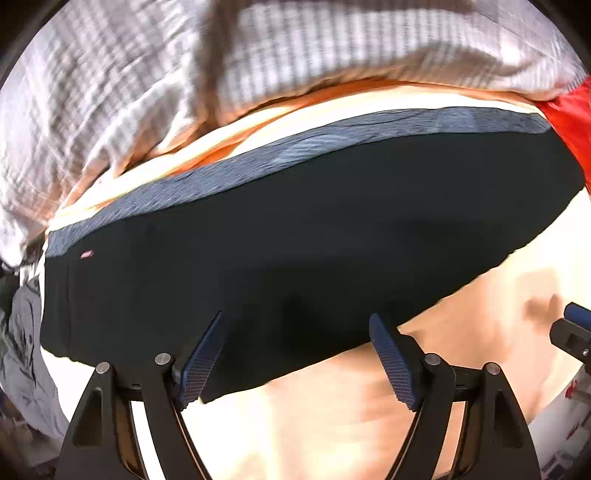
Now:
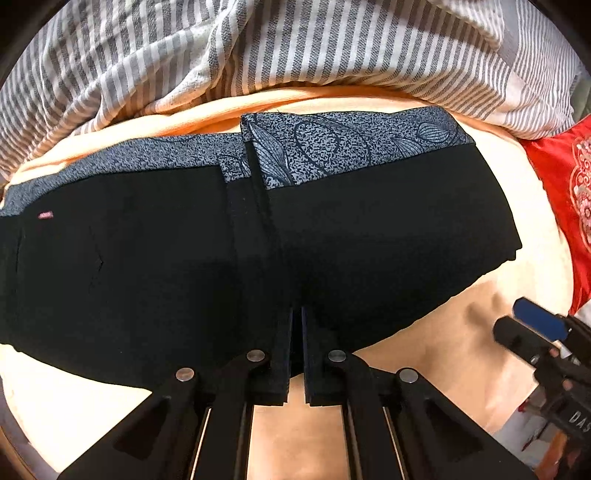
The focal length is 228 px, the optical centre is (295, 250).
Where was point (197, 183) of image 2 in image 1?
[200, 214]
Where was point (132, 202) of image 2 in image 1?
[153, 236]
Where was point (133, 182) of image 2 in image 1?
[152, 220]
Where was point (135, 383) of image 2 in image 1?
hidden
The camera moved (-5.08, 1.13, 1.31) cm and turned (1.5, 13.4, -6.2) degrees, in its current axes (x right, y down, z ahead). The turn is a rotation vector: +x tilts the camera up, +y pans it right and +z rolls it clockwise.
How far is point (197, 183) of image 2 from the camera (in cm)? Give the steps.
In image 1: (200, 214)
Lens distortion: too large to triangulate
Depth ≈ 15.8 cm
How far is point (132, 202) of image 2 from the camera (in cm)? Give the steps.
In image 1: (153, 236)
Lens distortion: too large to triangulate
Depth ≈ 14.2 cm
